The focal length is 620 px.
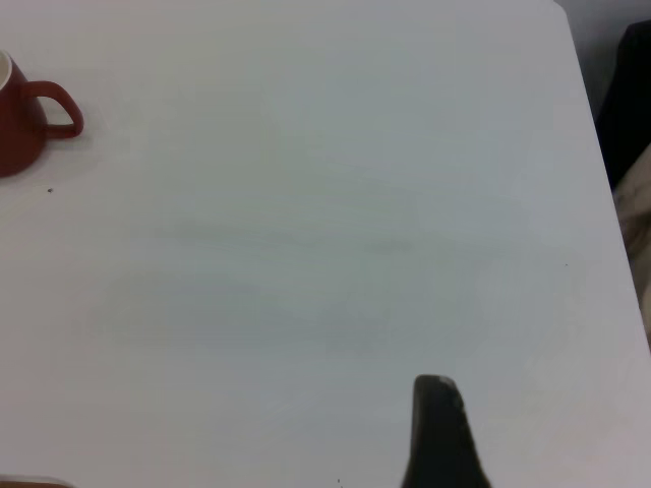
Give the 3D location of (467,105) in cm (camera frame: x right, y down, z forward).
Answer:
(14.0, -13.7, 59.0)

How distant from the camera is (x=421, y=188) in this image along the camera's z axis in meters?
0.537

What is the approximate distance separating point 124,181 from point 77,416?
0.644 feet

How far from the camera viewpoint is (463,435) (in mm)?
99

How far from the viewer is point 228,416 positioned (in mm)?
426

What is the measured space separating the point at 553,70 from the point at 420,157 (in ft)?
0.604

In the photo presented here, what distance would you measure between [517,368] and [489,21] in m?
0.381

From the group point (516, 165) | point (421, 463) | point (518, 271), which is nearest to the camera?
point (421, 463)

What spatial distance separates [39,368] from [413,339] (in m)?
0.268

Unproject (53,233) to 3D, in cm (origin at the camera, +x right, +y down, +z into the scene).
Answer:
(-20.9, -1.3, 49.0)

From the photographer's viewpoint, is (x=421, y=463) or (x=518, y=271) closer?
(x=421, y=463)

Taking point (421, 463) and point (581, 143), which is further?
point (581, 143)

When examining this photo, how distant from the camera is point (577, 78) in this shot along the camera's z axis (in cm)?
61.8

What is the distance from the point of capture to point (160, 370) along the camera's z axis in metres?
0.440

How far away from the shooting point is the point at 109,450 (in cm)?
41.0

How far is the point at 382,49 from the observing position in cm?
62.1

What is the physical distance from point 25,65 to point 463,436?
0.595m

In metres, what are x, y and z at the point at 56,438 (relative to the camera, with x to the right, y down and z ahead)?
(-0.174, 0.125, 0.412)

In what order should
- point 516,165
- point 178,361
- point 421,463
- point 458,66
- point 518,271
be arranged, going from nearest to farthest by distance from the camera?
1. point 421,463
2. point 178,361
3. point 518,271
4. point 516,165
5. point 458,66

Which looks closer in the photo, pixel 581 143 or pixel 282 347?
pixel 282 347

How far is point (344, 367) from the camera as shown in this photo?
1.475 ft

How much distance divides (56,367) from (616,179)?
2.226ft

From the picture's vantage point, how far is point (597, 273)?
505mm
